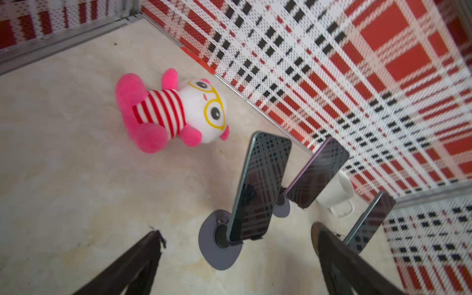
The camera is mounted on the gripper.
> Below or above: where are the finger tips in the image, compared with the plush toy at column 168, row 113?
In the image, the finger tips are below the plush toy at column 168, row 113.
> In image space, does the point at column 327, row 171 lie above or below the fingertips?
In the image, the point at column 327, row 171 is above the fingertips.
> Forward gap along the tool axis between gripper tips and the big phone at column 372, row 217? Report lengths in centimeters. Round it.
The big phone at column 372, row 217 is 20 centimeters ahead.
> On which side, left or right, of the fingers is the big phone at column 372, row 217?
Right, as far as I can tell.
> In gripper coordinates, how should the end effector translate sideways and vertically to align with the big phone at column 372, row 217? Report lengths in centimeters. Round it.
Shift 30 centimeters right and 21 centimeters down.
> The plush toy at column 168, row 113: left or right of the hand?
Hmm, left.
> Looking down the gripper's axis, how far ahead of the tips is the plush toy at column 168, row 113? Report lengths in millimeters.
The plush toy at column 168, row 113: 194 millimeters.
